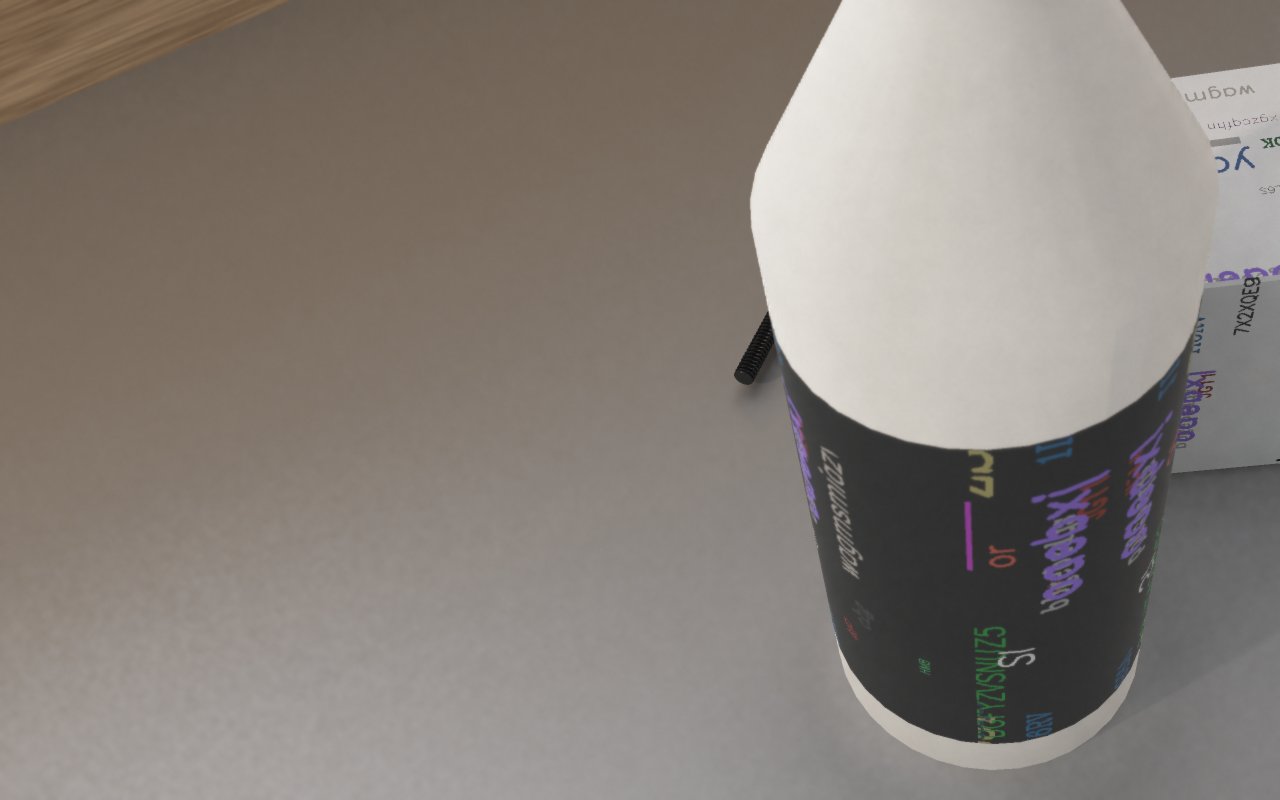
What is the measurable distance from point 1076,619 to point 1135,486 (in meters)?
0.038

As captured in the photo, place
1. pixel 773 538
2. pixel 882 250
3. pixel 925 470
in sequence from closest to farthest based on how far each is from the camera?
pixel 882 250 → pixel 925 470 → pixel 773 538

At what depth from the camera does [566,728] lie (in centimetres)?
33.9

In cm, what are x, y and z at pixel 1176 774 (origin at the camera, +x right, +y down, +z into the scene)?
(11.7, 8.1, 30.3)

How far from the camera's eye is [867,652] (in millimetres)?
293

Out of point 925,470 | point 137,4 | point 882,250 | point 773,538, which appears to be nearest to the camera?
point 882,250

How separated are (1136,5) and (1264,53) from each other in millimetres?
44

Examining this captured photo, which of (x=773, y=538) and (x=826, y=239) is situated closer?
(x=826, y=239)

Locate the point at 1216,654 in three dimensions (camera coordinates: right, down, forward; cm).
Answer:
(13.1, 5.8, 31.7)

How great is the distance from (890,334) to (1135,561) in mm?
90

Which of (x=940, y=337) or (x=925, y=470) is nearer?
(x=940, y=337)

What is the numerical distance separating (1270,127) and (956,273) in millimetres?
162

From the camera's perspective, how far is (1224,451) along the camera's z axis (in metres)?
0.337

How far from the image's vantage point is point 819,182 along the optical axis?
197mm

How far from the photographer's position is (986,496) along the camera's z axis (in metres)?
0.221

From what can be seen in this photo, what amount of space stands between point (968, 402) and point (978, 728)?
118 mm

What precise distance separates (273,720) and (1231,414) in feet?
0.810

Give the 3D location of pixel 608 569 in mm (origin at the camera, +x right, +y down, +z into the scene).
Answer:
(-8, 44, 363)

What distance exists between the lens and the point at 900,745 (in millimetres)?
319

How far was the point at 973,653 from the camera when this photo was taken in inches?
10.48

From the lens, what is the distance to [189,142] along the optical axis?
1.658ft

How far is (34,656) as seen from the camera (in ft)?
1.261
